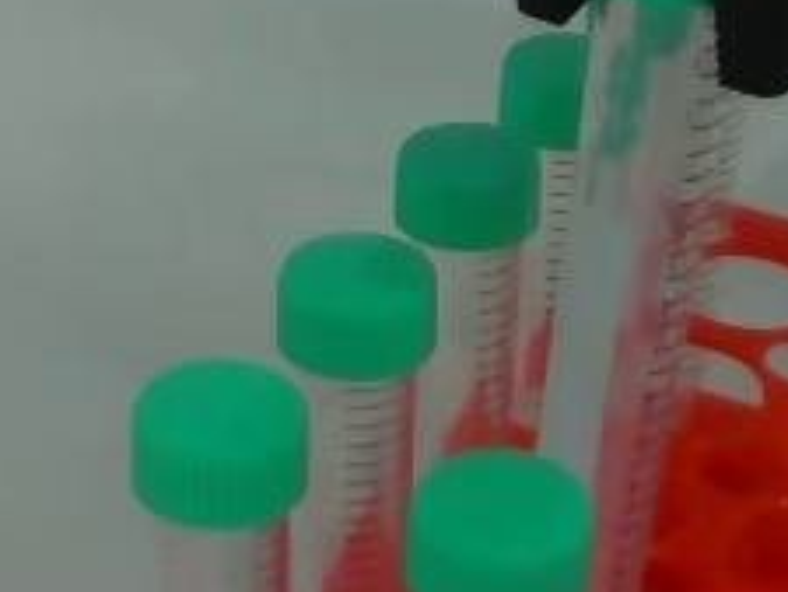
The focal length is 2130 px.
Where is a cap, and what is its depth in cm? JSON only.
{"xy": [499, 516], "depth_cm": 23.0}
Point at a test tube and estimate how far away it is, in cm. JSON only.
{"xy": [218, 439], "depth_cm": 24.1}
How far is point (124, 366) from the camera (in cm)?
45.6
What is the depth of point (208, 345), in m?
0.465
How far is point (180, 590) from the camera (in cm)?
25.1
